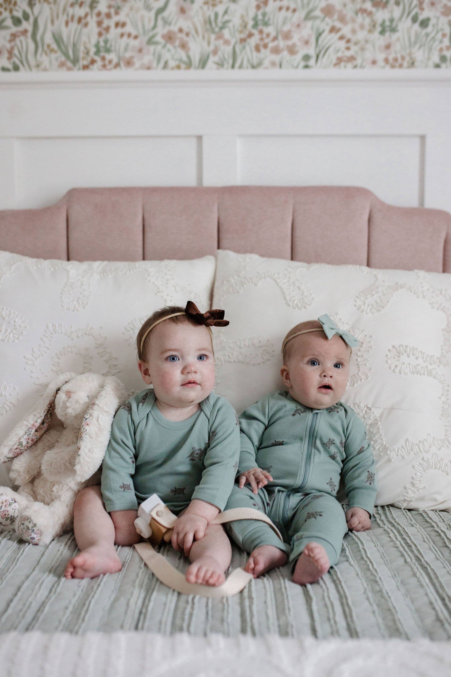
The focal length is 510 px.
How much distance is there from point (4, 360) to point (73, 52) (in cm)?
110

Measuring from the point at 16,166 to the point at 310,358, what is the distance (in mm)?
1266

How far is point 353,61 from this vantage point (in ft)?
5.46

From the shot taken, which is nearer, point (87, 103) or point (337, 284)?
point (337, 284)

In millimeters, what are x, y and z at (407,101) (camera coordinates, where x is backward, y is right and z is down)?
(-1660, 596, -777)

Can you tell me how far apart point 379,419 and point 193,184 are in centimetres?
102

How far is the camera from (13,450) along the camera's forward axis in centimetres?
115

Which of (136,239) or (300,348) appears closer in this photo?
(300,348)

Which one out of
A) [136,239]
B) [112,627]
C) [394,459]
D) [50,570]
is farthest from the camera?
[136,239]

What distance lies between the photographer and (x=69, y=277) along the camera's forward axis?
4.46 feet

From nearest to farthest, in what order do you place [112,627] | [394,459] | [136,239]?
[112,627], [394,459], [136,239]

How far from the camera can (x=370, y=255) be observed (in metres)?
1.58

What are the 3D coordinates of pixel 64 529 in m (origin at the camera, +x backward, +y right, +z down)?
(-1.06, -0.34, 0.40)

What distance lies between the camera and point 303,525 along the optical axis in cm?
101

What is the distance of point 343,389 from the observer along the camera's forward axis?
46.9 inches

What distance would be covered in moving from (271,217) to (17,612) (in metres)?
1.22

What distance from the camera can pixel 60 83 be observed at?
170cm

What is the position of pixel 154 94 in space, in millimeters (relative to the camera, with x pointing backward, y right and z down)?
(-1690, -237, -813)

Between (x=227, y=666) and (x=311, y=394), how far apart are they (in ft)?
2.10

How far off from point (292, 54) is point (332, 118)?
250 mm

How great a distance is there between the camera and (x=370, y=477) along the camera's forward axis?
114 centimetres

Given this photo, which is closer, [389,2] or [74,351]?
[74,351]

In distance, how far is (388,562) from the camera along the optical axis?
3.02 ft
